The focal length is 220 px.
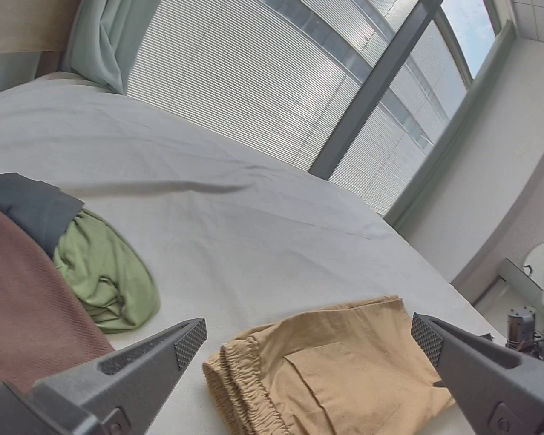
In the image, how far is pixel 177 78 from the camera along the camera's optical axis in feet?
2.969

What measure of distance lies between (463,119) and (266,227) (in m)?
2.184

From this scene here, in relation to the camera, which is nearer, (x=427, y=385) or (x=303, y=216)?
(x=427, y=385)

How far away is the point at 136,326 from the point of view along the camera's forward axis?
0.635 ft

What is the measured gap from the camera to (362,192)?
5.801 feet

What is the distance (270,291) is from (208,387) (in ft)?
0.612

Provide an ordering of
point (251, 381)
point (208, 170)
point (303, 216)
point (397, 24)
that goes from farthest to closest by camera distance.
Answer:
point (397, 24) > point (303, 216) > point (208, 170) > point (251, 381)

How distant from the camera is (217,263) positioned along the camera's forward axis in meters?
0.337

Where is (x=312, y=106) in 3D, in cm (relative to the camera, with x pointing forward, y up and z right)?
(125.4, 69.1, 23.4)

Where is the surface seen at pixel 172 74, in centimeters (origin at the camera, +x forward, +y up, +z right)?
(88.4, 65.7, -48.5)

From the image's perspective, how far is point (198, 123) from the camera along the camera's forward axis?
1.085 m

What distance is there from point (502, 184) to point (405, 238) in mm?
1052

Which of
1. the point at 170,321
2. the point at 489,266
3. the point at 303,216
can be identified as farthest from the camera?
the point at 489,266

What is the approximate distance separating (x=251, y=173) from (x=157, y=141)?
1.048 ft

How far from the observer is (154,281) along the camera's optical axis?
239 mm

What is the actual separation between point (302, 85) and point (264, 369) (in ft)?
4.390

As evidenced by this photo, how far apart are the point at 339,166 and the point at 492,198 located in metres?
1.415

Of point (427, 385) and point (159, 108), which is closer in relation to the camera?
point (427, 385)

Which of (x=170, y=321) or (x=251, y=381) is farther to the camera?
(x=170, y=321)

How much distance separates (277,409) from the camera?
0.497ft

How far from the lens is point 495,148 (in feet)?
4.253

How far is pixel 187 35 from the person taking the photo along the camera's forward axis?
0.797m

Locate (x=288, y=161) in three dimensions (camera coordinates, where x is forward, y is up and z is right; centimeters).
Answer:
(143.9, 37.3, 10.6)
